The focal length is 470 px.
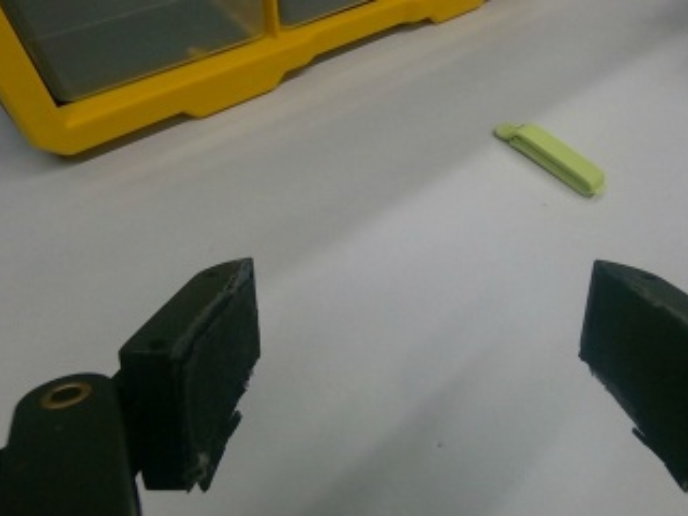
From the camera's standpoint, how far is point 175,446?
0.229ft

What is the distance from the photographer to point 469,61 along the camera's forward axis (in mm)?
310

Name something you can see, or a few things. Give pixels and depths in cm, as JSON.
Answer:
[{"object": "green strip", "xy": [551, 158], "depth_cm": 24.1}]

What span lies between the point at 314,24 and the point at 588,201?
192 millimetres

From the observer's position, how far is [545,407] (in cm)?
17.3

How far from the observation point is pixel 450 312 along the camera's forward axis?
0.197 metres

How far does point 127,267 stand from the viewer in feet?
0.685

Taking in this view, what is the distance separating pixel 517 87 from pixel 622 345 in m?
0.256

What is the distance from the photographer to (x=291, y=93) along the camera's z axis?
0.937 feet

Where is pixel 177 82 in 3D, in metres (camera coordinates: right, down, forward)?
(-0.087, -0.093, 0.253)

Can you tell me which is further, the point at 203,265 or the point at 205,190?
the point at 205,190

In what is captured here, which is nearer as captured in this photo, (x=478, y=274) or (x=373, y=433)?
(x=373, y=433)

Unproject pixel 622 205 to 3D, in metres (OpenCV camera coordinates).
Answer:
(0.147, -0.028, 0.235)

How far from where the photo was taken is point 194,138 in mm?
260

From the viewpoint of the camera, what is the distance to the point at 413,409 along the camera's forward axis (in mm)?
173

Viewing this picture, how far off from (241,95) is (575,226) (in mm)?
198

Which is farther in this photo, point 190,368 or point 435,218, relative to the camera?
point 435,218

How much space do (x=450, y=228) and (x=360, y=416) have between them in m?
0.100
